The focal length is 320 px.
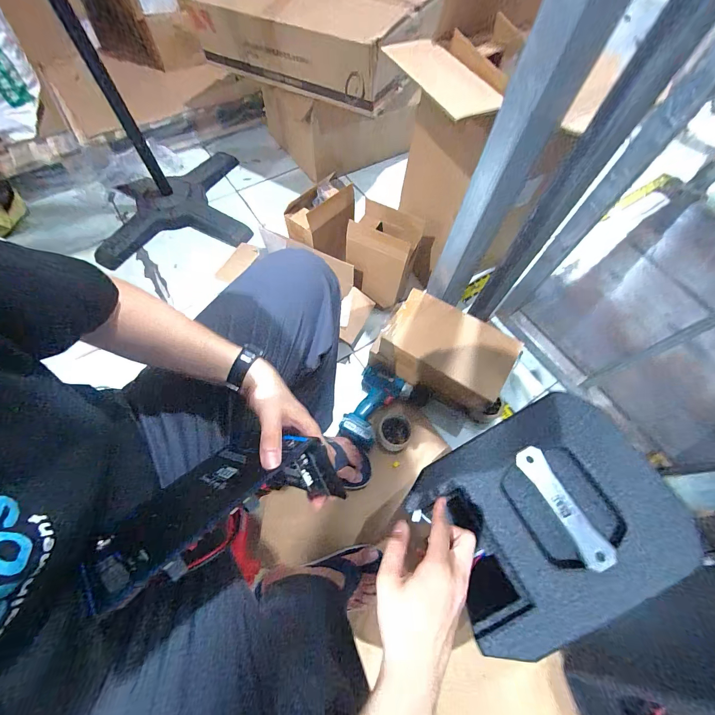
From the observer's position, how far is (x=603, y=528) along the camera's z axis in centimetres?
41.2

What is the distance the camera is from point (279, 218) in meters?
1.274

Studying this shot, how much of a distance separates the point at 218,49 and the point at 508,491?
4.665 feet

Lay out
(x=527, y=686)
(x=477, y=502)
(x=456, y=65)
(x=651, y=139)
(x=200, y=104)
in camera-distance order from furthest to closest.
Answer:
(x=200, y=104) → (x=527, y=686) → (x=456, y=65) → (x=651, y=139) → (x=477, y=502)

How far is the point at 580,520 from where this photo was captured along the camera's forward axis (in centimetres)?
41.2

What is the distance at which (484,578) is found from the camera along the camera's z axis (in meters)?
0.577

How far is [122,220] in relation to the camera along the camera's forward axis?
44.86 inches

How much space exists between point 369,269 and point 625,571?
0.762m

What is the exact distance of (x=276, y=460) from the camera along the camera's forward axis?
312mm

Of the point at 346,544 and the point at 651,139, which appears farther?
the point at 346,544

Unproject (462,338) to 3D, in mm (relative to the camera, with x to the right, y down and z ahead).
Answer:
(242, -44, 743)

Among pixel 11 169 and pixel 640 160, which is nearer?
pixel 640 160

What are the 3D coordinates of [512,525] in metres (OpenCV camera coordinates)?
(0.210, 0.228, 0.435)

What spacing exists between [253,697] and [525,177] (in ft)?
2.666

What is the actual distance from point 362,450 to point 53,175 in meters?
1.399

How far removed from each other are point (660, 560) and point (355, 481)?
0.527 metres

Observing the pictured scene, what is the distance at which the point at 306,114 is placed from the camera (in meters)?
1.075

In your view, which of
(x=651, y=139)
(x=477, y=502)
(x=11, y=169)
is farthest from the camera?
(x=11, y=169)

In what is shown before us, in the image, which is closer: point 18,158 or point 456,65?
point 456,65

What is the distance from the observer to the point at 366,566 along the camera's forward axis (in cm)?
66.1

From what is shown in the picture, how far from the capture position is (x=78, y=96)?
4.424ft

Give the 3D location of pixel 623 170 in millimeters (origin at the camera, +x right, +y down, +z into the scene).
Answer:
(449, -315, 541)

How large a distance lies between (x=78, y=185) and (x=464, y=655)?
1.788m
